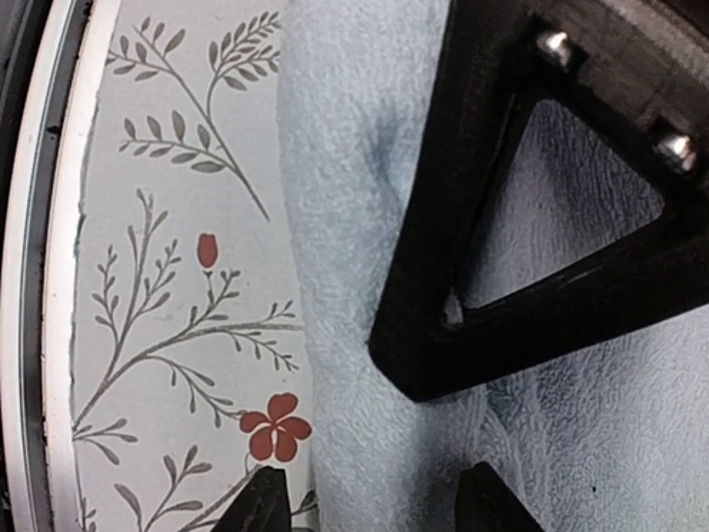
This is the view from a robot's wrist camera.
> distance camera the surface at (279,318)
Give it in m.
0.121m, roughly.
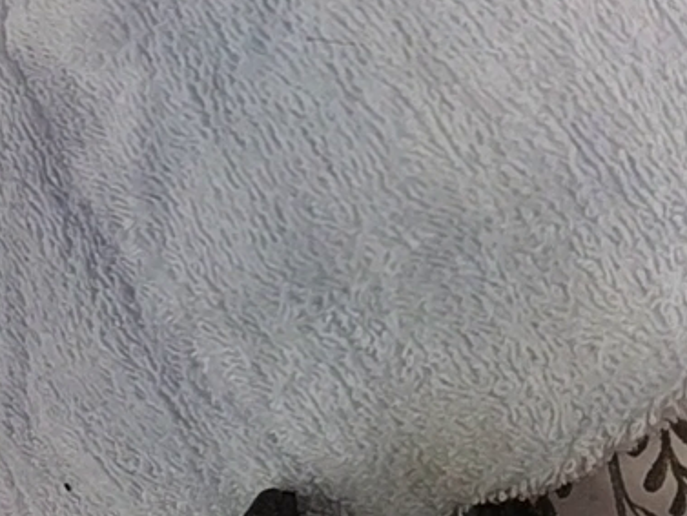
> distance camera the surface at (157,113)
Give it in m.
0.103m, roughly.
